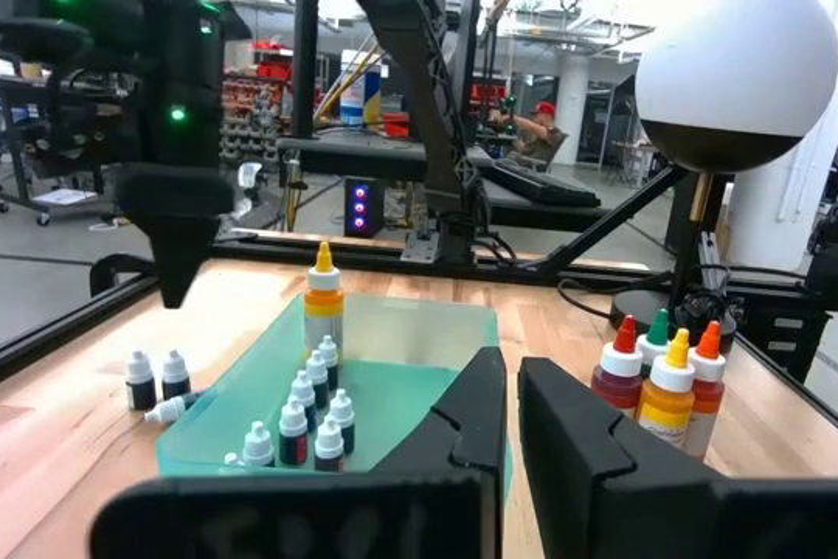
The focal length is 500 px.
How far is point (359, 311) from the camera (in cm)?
57.2
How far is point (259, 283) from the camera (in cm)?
76.9
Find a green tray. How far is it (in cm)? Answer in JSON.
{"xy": [413, 340], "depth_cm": 58.8}
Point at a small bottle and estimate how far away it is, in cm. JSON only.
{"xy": [664, 401], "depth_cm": 35.7}
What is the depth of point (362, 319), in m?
0.576
